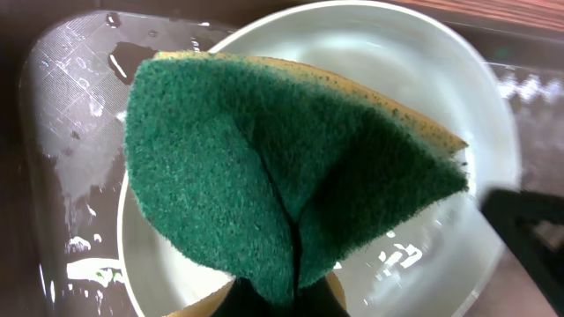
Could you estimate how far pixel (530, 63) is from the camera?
Its depth is about 15 cm.
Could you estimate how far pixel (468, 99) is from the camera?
Its depth is about 15 cm.
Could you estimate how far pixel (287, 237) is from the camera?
Its depth is about 7 cm.
